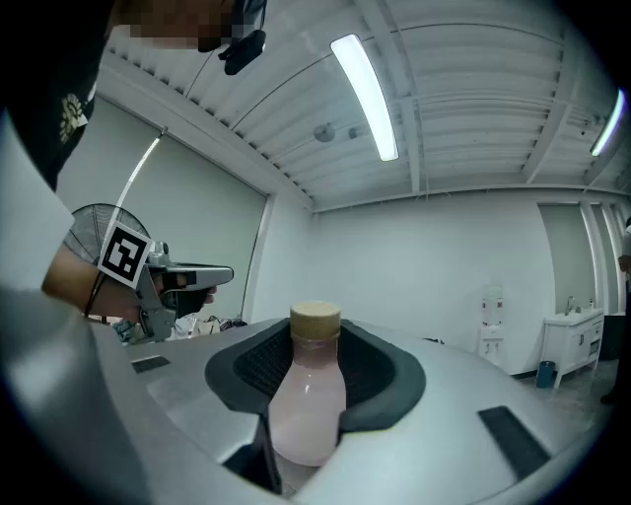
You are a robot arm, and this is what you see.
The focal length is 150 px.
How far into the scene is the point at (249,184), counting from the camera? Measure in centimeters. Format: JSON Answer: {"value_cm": 216.6}
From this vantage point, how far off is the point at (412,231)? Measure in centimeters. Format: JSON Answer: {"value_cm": 201.4}
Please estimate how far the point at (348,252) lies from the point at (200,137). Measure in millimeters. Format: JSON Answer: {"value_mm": 2729}
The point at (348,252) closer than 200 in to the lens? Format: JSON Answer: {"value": true}
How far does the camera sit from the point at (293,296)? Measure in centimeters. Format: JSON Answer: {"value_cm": 256.7}
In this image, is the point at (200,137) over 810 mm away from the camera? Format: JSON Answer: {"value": true}
